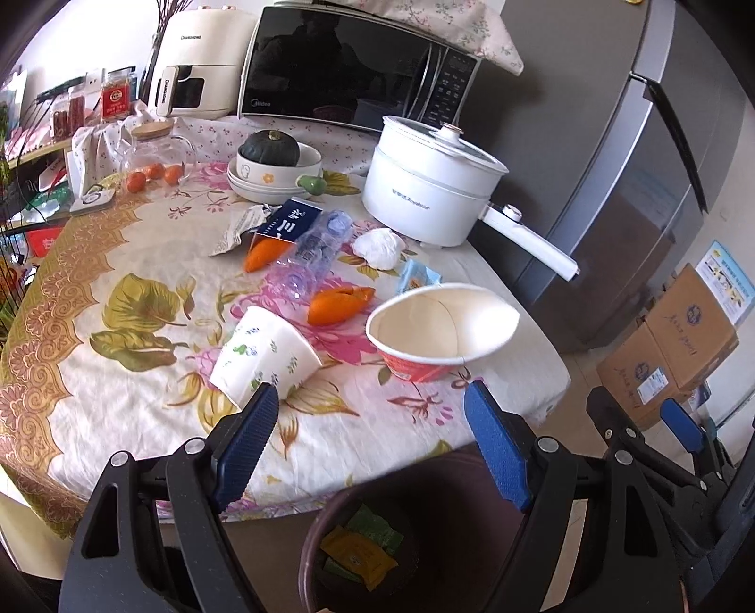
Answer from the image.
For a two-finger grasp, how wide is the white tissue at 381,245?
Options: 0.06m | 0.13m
0.06m
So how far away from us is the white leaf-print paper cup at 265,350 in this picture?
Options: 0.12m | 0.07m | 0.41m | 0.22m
0.22m
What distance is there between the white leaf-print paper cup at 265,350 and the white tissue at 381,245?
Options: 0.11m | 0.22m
0.22m
